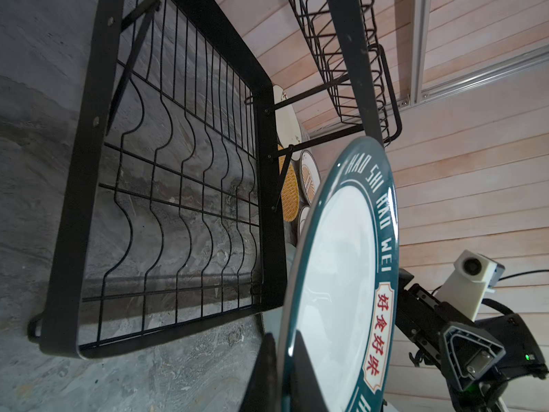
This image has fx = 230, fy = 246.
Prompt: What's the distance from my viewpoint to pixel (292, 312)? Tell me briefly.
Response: Around 0.078 m.

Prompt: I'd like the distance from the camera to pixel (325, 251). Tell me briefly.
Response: Roughly 0.141 m.

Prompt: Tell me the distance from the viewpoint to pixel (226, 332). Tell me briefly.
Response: 0.334 m or so.

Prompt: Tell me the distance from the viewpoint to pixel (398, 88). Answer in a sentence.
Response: Pixel (398, 88) sits about 0.758 m away.

